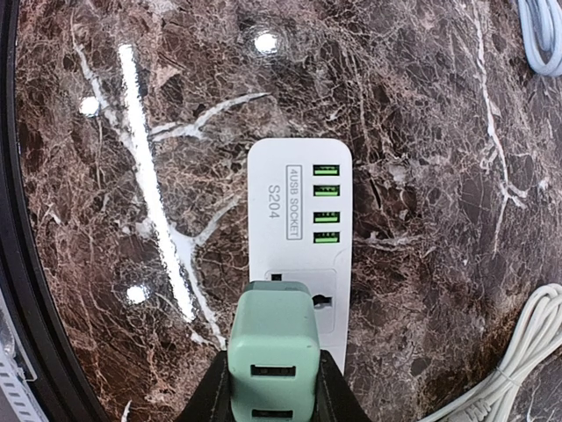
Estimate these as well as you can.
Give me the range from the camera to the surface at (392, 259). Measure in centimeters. 17.0 cm
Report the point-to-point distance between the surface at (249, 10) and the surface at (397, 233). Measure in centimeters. 16.3 cm
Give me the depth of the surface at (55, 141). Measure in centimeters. 16.2 cm
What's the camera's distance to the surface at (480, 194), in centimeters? 16.8 cm
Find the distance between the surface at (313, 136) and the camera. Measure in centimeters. 16.4 cm
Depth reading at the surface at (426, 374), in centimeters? 17.7 cm
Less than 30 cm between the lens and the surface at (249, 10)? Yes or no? yes
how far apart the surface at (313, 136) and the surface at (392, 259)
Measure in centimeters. 8.6 cm
